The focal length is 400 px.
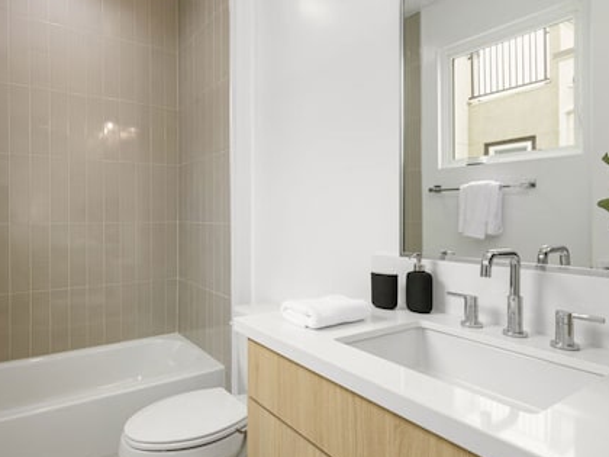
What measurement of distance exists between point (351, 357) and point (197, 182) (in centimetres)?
187

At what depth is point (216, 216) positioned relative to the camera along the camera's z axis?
2.23 metres

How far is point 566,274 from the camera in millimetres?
979

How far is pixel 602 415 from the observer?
59 centimetres

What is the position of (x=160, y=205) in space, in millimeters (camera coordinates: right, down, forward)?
(-1003, -159, 2632)

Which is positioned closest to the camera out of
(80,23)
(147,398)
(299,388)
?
(299,388)

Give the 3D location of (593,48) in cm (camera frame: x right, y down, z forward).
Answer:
(62, -39, 94)

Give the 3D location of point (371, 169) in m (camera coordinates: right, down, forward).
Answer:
(0.22, -0.20, 1.39)

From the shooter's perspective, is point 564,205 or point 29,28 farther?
point 29,28

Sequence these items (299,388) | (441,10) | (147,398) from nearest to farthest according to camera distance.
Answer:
(299,388) < (441,10) < (147,398)

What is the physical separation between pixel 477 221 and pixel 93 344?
230cm

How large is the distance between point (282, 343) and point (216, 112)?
1.64 m

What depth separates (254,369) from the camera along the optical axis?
1072 millimetres

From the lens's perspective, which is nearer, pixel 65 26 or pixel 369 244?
pixel 369 244

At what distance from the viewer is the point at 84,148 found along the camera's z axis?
231cm

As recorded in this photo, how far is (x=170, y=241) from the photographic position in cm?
268

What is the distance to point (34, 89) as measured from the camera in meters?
2.14

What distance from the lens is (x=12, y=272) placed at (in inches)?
82.3

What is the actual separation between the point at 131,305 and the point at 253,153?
1355 millimetres

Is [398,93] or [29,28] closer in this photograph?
[398,93]

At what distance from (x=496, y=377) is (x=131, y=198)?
2.28m

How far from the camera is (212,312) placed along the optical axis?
90.4 inches

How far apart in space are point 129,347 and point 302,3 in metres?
2.18
